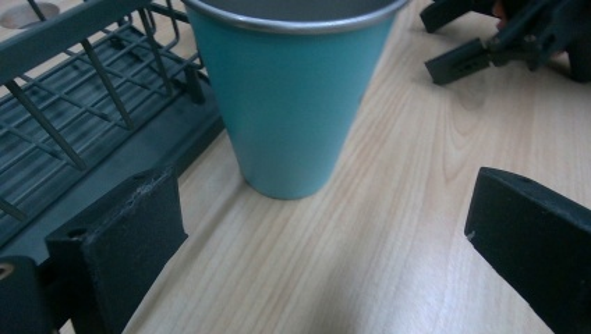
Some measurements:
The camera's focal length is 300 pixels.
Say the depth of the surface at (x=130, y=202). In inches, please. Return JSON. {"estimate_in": 2.6}
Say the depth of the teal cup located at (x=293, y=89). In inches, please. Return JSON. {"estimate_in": 3.9}
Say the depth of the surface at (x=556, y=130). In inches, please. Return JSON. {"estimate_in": 8.7}
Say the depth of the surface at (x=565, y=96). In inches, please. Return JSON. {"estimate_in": 9.6}
